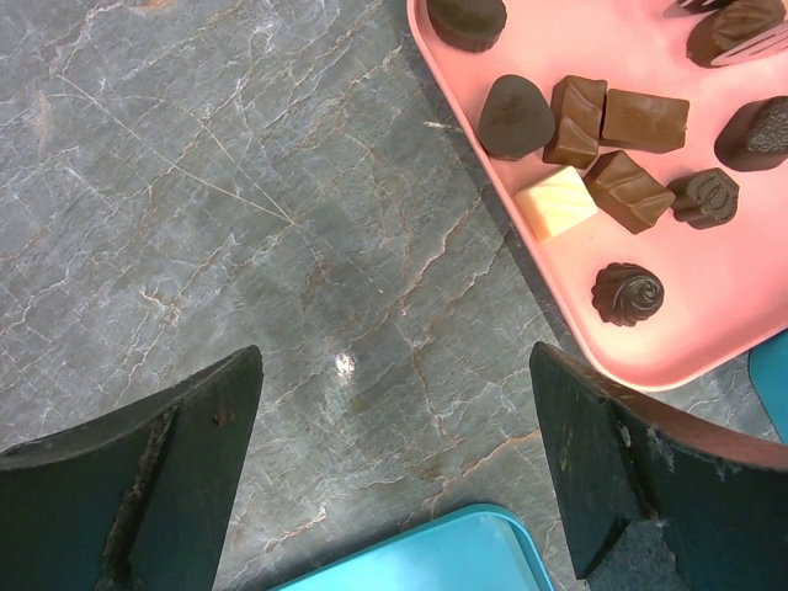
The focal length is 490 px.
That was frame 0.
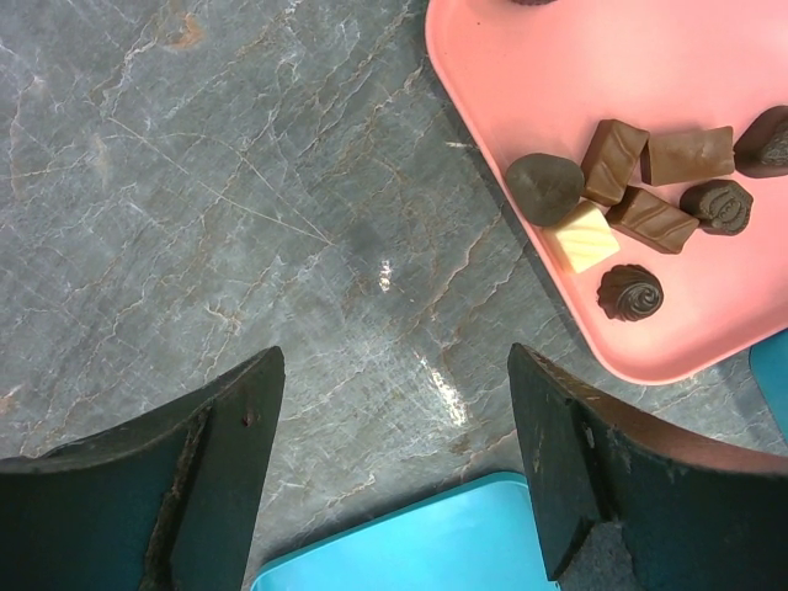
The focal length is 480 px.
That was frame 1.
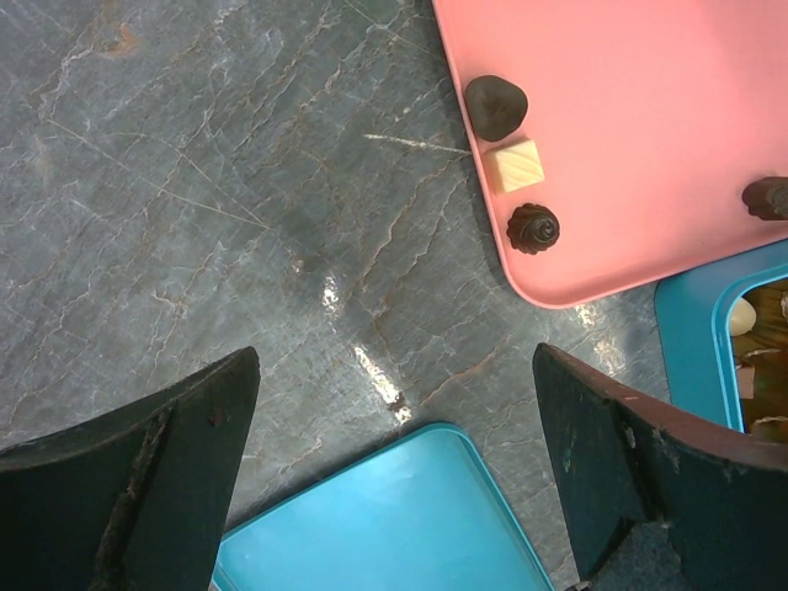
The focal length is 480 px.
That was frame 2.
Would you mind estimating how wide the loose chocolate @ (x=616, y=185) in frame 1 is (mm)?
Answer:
22
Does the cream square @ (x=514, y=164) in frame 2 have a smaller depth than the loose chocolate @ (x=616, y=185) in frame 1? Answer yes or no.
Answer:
No
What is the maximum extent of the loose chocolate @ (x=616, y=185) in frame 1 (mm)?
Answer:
35
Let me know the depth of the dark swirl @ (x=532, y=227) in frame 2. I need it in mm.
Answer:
267
